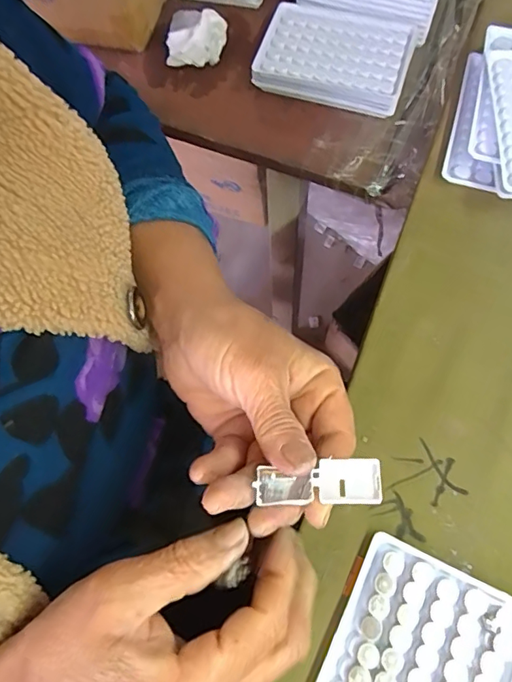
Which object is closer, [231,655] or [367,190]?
[231,655]

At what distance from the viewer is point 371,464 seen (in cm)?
22.1

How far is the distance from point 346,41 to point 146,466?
399 millimetres

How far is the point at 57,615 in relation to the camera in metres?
0.202

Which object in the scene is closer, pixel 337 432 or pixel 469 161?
pixel 337 432

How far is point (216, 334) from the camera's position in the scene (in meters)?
0.247

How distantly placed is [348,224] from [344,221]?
0.72 inches

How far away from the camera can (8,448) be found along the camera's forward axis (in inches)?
9.41

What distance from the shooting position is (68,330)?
25.1 cm

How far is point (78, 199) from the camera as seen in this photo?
26.8 centimetres

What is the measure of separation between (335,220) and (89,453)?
935 mm

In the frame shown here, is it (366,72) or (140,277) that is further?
(366,72)

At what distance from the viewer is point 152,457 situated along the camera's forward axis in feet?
1.247

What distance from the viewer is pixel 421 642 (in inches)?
10.22

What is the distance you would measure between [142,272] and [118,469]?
0.130m

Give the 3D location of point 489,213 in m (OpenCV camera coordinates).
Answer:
(0.169, -0.092, 0.356)

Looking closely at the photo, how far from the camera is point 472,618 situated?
0.261 meters

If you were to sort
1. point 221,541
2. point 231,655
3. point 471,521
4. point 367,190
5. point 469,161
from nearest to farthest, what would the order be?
point 231,655
point 221,541
point 471,521
point 469,161
point 367,190

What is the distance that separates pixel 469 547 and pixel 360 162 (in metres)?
0.312

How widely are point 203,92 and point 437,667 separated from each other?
18.72 inches

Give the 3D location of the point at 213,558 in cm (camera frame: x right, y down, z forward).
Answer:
(-1.7, 9.0, 20.9)

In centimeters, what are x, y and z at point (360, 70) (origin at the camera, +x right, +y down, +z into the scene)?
(9.1, -23.4, 43.3)

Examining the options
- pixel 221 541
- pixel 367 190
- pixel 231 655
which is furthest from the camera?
pixel 367 190
